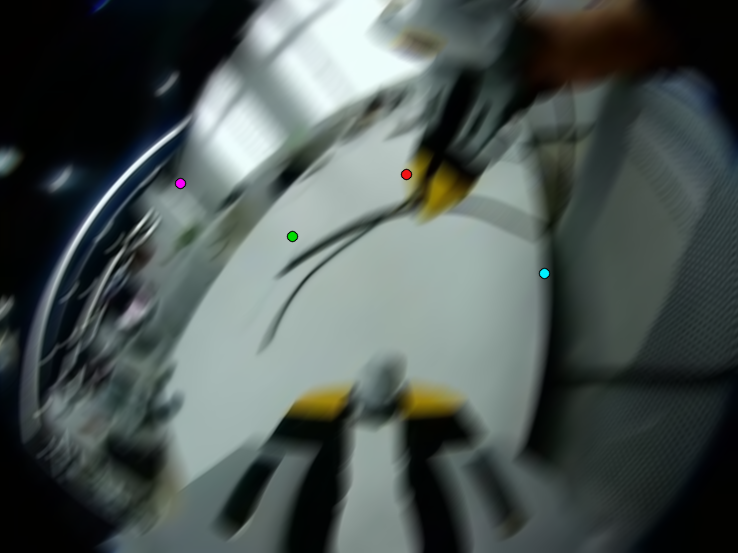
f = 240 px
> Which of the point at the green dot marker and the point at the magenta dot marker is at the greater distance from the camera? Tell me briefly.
Farther: the point at the magenta dot marker
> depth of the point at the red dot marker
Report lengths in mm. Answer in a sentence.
That's 587 millimetres.
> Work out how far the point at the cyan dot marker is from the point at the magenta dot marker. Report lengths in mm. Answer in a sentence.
I get 6155 millimetres.
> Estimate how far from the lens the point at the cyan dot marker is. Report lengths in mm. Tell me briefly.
Depth: 240 millimetres.
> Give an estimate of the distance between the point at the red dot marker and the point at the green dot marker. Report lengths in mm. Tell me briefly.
Around 385 millimetres.
